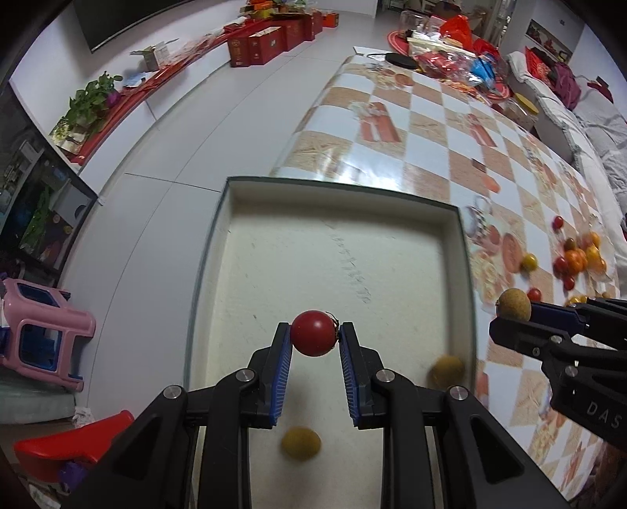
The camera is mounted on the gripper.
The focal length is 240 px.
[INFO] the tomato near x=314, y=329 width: 2 cm
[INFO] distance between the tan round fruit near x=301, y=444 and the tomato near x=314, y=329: 10 cm
